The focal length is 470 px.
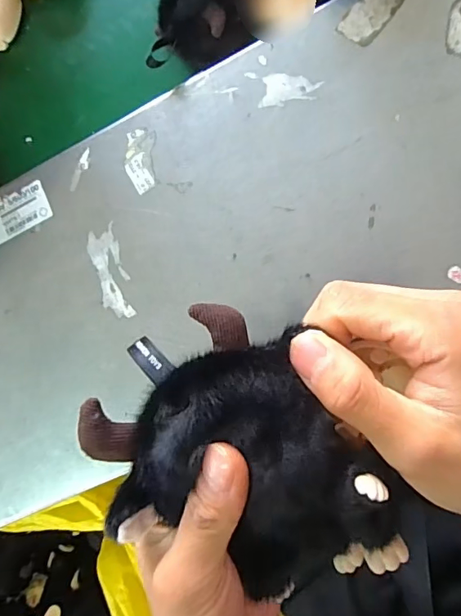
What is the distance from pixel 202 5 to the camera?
1.060 ft

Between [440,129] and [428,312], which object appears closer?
[428,312]

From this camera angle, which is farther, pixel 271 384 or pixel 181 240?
pixel 181 240

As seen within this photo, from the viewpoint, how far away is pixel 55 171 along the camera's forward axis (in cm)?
36.6

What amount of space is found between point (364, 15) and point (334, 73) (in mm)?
43

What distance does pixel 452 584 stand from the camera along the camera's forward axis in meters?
0.352

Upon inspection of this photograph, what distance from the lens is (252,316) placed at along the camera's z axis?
0.328 meters

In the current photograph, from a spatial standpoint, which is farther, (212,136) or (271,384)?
(212,136)

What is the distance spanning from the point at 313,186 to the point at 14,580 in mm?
752

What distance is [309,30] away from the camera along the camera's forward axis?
31.5 cm

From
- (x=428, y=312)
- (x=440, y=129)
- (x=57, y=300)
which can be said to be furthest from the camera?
(x=57, y=300)

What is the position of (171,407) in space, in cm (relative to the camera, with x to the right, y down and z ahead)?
(-2.2, 3.7, 17.9)

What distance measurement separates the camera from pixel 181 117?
337 millimetres

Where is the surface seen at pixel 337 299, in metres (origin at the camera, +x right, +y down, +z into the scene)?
(0.043, -0.004, 0.188)

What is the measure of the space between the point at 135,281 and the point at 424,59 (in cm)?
25.3

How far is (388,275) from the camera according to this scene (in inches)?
12.09

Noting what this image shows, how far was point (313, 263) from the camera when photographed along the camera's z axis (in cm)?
31.9

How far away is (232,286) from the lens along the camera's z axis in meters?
0.332

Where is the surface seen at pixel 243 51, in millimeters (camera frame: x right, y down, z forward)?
(10, -183, 326)

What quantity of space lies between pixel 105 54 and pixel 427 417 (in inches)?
14.53

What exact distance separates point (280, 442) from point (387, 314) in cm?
6.4

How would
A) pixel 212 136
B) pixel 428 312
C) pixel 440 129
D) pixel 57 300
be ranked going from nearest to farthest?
pixel 428 312 < pixel 440 129 < pixel 212 136 < pixel 57 300

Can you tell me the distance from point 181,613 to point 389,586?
0.800 ft
